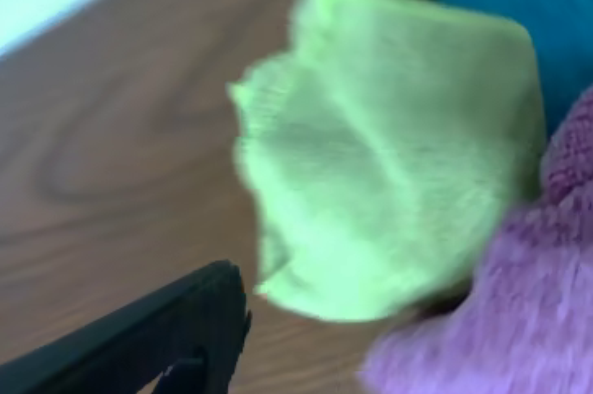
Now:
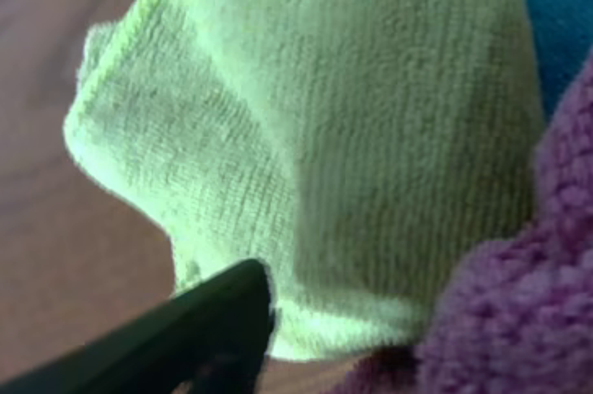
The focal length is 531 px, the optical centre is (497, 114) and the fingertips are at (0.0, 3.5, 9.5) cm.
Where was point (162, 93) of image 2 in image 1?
[309, 126]
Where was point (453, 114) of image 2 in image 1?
[496, 145]
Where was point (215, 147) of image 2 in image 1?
[344, 160]
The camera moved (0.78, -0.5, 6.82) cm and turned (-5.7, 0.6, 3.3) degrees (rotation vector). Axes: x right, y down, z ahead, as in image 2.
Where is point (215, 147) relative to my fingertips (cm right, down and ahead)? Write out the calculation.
Same point in image 1: (344, 160)
Lens distortion: small
Without the rotation = (344, 160) rotated by (5.7, -0.6, -3.3) degrees = (340, 116)
Shift in x = 340 - 215 = 125 px
Pixels from centre = 340 - 497 = -157 px
Depth = (focal length * move right - pixels from centre * move ahead) / shift = (531 * 0.78 - (-157) * 6.82) / 125 = (414.18 - (-1070.74)) / 125 = 1484.92 / 125 = 11.9 cm
Right of the camera = (x - centre x) * depth / focal length = (215 - 497) * 11.9 / 531 = -6.3 cm
Down from the camera = (y - centre y) * depth / focal length = (147 - 114) * 11.9 / 531 = 0.7 cm
From the fingertips = (right, down, depth) - fingertips = (-6.3, 0.7, 11.9) - (0.0, 3.5, 9.5) = (-6.3, -2.8, 2.4) cm
Is that point where the fingertips would close? no
